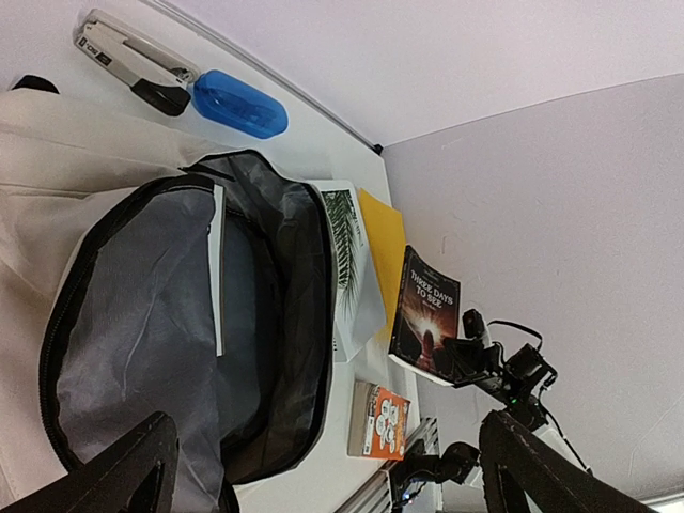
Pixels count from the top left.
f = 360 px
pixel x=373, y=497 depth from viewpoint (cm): 55.3
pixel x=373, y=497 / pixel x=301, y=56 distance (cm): 79.9
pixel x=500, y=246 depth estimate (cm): 81.8
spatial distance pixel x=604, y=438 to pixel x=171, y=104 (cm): 106.6
